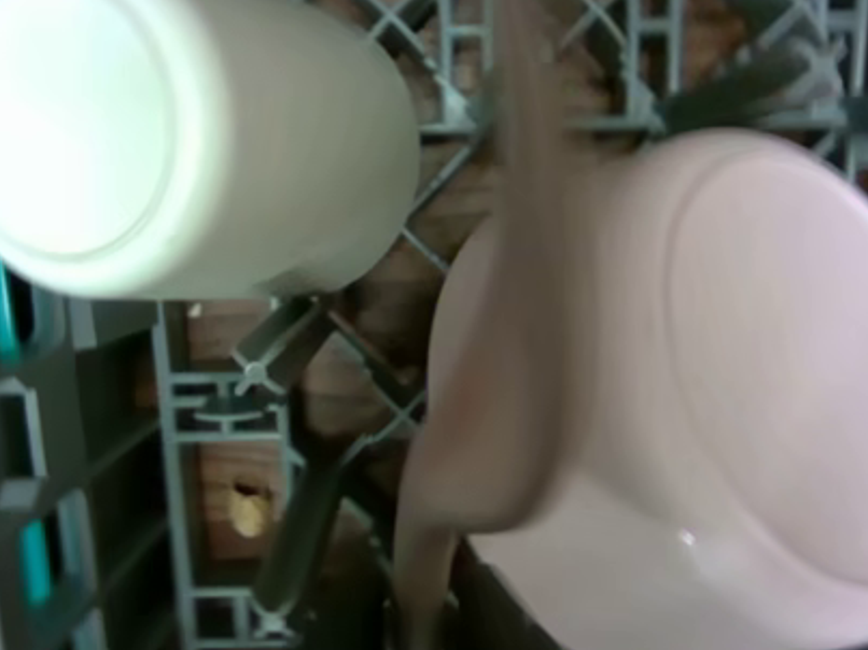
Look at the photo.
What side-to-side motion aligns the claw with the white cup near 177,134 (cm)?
3.7 centimeters to the left
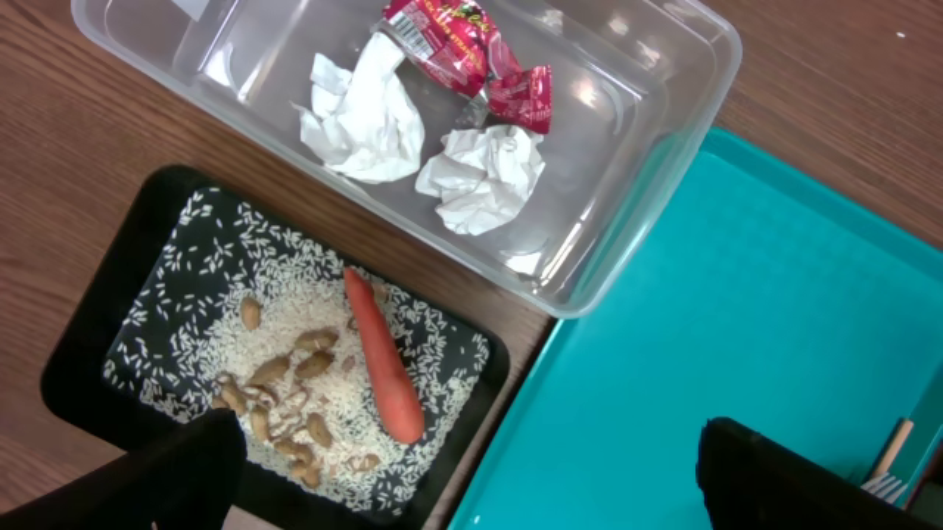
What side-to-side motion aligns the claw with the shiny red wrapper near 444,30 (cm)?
2.0 centimeters to the left
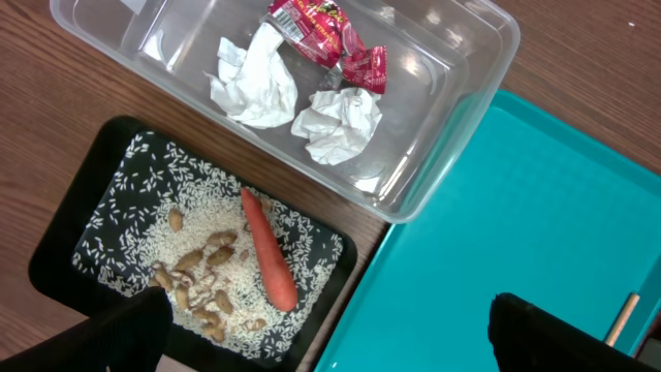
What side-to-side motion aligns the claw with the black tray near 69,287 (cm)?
27.1 centimeters to the left
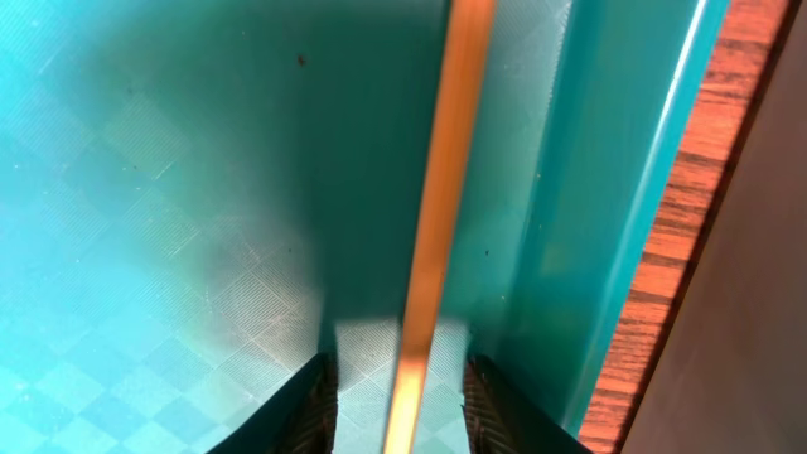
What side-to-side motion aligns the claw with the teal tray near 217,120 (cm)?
3.4 centimeters to the left
